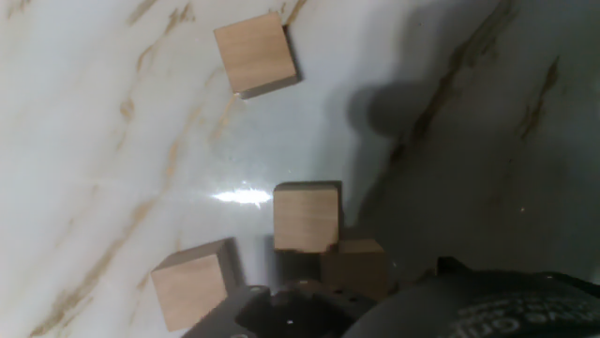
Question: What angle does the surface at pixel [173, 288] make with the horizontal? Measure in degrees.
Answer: 3

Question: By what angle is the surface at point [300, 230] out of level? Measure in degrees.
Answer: 4

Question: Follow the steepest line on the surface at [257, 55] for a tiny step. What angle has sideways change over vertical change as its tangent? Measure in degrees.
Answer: 88

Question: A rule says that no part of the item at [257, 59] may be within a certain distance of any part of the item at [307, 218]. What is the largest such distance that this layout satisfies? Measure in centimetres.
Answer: 4.4

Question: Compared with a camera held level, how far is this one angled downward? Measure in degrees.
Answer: 87

